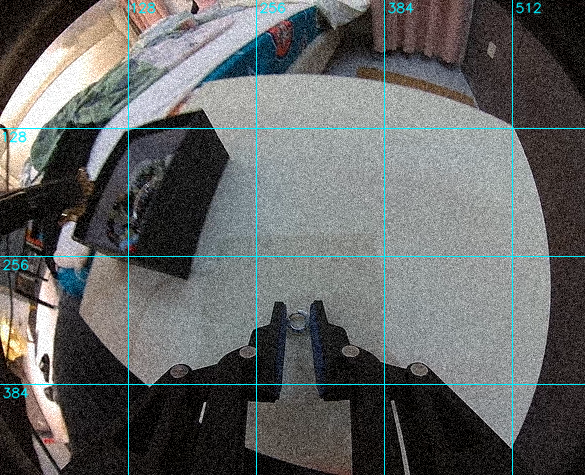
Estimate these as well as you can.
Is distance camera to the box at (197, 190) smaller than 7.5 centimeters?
no
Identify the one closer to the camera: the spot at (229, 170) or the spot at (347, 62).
the spot at (229, 170)
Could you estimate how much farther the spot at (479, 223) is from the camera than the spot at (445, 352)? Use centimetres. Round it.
about 2 centimeters
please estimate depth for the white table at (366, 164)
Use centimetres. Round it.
about 16 centimeters
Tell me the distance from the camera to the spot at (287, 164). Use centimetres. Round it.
about 17 centimeters
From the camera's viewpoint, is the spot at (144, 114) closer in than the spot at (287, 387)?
no
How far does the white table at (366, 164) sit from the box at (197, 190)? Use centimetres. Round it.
about 13 centimeters
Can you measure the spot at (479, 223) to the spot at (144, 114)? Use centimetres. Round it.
about 48 centimeters
